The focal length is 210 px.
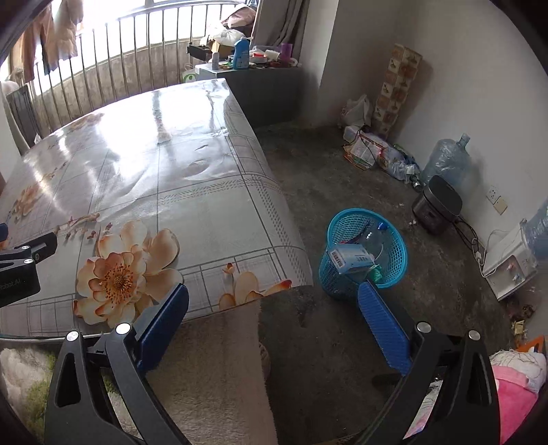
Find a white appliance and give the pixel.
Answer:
(510, 263)

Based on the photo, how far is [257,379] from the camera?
20.2cm

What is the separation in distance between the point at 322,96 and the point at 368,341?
135.9 cm

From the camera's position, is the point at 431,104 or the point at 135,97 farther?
the point at 431,104

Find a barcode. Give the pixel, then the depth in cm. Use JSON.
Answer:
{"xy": [337, 259], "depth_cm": 44.5}

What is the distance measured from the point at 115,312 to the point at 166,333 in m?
0.097

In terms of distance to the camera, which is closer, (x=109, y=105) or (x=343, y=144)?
(x=109, y=105)

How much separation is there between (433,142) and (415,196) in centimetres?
47.9

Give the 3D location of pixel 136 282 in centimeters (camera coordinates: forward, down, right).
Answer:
(14.4, 4.6, -11.2)

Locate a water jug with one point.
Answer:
[445, 159]

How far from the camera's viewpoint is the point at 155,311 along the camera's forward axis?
7.7 cm

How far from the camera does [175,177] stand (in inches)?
8.84

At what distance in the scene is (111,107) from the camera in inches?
14.28

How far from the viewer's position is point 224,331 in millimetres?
206

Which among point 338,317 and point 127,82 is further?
point 127,82

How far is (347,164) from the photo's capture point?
1.108 metres

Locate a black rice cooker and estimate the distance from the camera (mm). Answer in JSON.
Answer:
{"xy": [436, 206], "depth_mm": 758}

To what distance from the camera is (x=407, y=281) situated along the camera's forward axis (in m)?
0.700

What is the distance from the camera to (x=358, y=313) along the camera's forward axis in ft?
2.044

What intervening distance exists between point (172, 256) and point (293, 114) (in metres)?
1.435

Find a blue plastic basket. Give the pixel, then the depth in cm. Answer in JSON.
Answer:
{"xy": [393, 263], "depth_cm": 54.5}

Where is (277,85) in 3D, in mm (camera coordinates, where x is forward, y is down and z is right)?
(1062, -848, 37)
